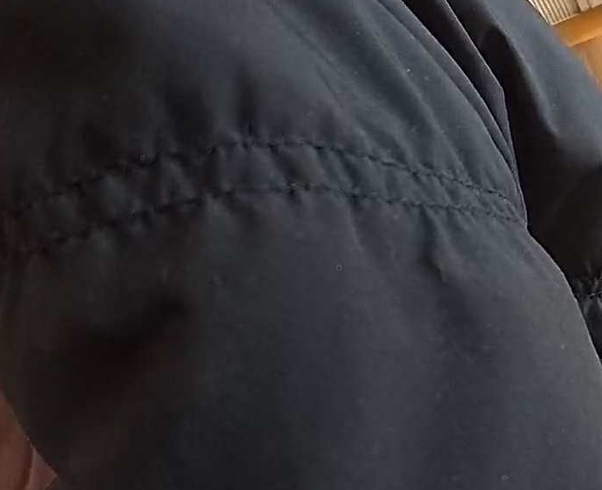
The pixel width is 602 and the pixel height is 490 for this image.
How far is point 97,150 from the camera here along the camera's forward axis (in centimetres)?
5.8

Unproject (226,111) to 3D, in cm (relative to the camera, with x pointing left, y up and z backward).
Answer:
(0.9, 1.6, -6.3)

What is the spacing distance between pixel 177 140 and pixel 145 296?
0.058 feet

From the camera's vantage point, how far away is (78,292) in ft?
0.183

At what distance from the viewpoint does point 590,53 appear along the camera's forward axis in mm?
1442

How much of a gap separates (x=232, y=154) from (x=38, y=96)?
0.026 metres

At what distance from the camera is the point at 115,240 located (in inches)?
2.27

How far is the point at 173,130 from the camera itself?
6.1 centimetres

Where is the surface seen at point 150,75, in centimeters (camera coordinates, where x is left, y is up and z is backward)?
(1.9, 1.9, -6.0)

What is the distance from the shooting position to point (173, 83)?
0.061 meters

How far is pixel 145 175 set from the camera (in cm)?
5.9

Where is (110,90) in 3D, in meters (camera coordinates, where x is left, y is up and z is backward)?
(0.023, 0.017, -0.059)

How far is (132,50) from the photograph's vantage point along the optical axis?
0.195 feet

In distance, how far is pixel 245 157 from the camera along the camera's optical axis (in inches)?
2.47
